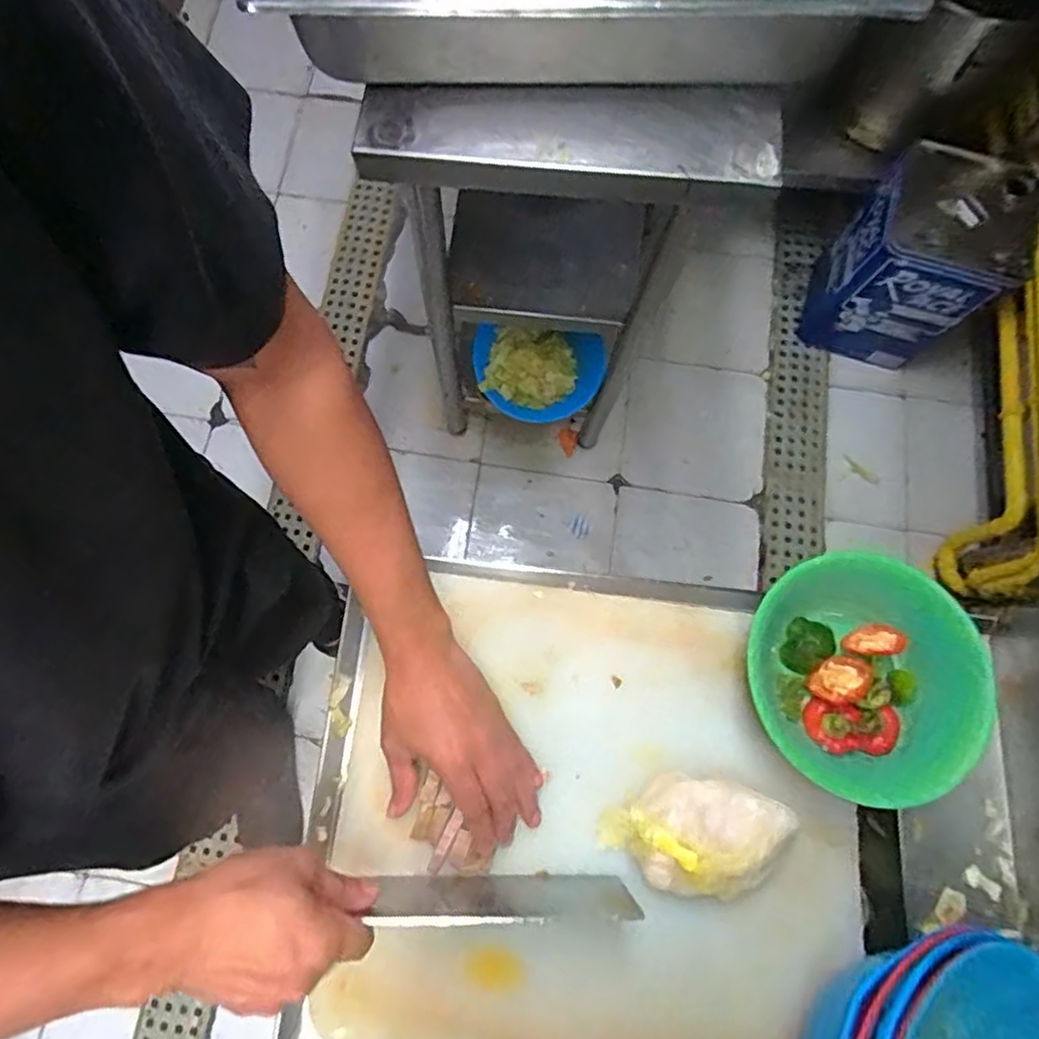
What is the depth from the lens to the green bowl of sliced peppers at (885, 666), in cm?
48.1
